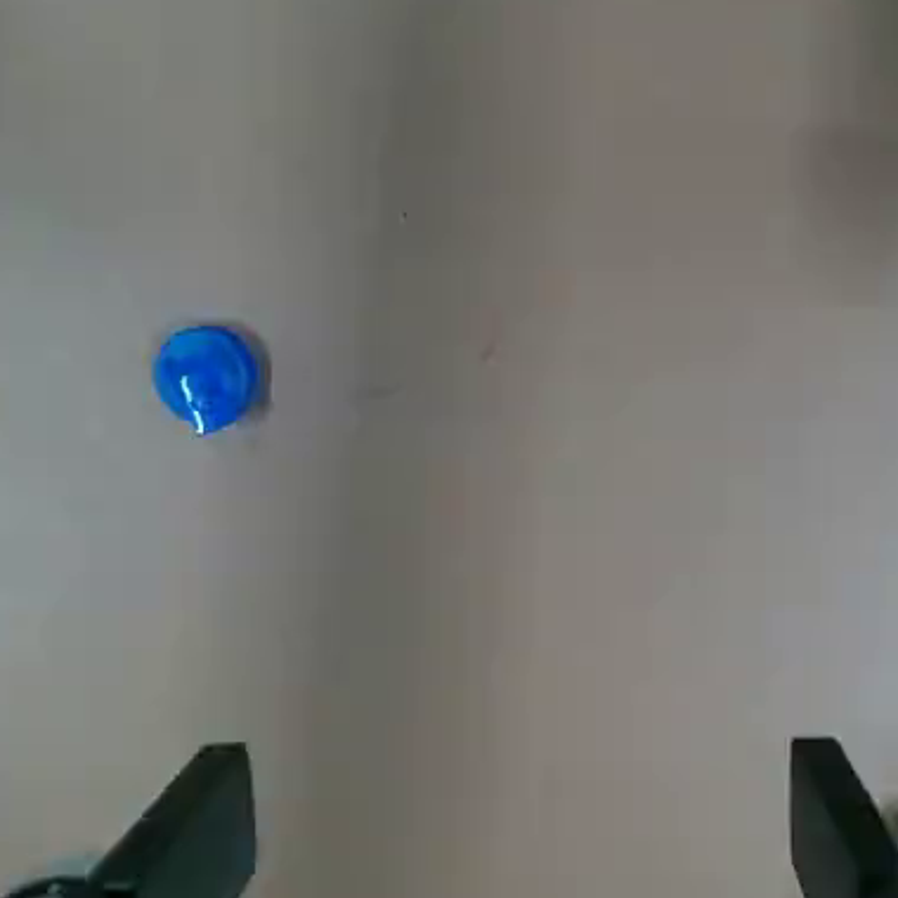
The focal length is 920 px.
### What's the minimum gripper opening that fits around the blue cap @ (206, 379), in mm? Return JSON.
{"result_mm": 63}

